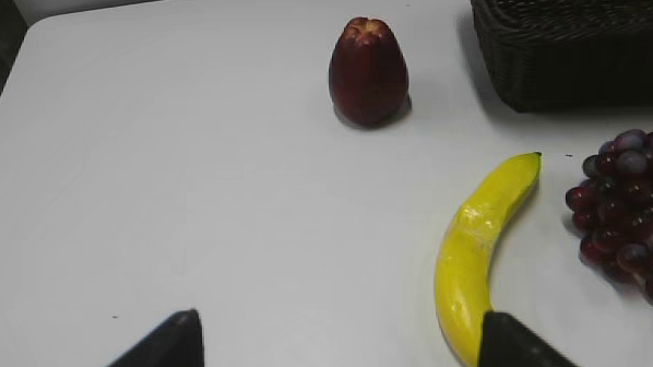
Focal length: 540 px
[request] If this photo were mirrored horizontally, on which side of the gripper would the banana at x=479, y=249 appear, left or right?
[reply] left
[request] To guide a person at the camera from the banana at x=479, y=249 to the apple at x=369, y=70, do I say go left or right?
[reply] left
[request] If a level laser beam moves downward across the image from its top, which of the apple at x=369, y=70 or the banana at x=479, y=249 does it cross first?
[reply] the apple
